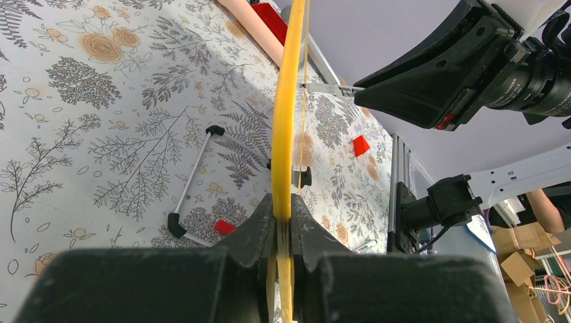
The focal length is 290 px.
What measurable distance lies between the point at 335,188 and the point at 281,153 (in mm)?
432

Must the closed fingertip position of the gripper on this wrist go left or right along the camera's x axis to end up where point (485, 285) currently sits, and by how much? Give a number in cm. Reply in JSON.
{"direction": "right", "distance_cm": 2.4}

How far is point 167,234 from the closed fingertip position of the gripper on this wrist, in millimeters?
178

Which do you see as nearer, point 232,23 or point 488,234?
point 232,23

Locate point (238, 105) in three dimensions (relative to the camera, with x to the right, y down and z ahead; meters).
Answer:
(-0.074, -0.088, 0.436)

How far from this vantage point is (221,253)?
3.8 cm

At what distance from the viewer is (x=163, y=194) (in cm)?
29.4

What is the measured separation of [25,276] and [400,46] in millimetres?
787

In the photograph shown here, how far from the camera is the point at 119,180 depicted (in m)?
0.271

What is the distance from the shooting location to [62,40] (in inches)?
11.64

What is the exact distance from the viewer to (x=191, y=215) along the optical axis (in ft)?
0.998

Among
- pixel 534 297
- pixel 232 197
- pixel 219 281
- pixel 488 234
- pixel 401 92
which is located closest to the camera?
pixel 219 281

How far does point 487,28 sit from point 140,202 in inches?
12.89

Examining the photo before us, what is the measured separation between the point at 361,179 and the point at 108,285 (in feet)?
1.922

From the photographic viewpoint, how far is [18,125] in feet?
0.777

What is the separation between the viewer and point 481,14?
0.235m

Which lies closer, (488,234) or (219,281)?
(219,281)

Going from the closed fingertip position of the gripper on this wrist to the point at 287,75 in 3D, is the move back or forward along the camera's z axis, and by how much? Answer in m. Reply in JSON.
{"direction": "back", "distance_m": 0.045}

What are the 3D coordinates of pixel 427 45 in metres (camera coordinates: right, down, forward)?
(0.129, -0.109, 0.262)

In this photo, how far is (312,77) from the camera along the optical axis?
65.7 centimetres

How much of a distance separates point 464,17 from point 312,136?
326 millimetres

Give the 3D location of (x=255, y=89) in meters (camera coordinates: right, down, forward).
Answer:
(-0.053, -0.125, 0.486)

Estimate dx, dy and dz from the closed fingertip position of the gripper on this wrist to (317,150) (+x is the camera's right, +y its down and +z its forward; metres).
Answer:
(0.058, -0.045, 0.381)

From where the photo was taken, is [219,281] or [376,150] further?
[376,150]

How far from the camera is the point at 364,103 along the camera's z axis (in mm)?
279

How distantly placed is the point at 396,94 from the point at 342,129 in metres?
0.372

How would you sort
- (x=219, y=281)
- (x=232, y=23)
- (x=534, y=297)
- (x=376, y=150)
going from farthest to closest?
(x=534, y=297), (x=376, y=150), (x=232, y=23), (x=219, y=281)
